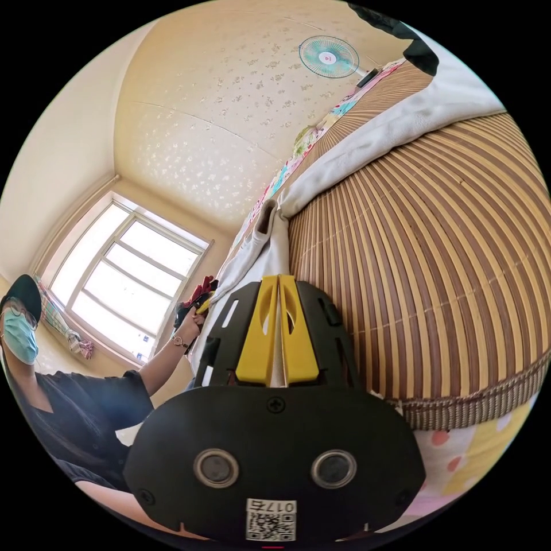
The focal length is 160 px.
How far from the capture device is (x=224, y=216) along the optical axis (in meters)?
2.17

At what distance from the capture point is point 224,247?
2.36 metres

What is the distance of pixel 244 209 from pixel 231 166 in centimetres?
60.9

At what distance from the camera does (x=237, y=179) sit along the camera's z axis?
5.483ft

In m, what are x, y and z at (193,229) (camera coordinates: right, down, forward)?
(-1.224, -0.777, 2.186)

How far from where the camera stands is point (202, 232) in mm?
2245

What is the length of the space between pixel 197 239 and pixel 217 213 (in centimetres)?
49.0

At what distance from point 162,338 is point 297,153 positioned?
7.598 ft

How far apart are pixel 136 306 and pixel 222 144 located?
7.210ft

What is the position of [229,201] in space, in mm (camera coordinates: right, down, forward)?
(-595, -1058, 1945)

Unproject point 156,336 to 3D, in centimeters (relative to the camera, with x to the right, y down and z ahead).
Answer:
(-142.4, 67.7, 157.3)

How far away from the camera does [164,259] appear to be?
6.683 feet

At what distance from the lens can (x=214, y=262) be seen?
222.6 centimetres

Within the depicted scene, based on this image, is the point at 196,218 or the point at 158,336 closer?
the point at 158,336

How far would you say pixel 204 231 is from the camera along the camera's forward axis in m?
2.26

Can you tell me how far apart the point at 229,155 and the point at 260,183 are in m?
0.49

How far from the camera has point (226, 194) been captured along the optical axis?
1.87m

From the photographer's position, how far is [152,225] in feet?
6.58

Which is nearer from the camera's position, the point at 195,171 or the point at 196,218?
the point at 195,171

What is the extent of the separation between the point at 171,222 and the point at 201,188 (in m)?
0.69
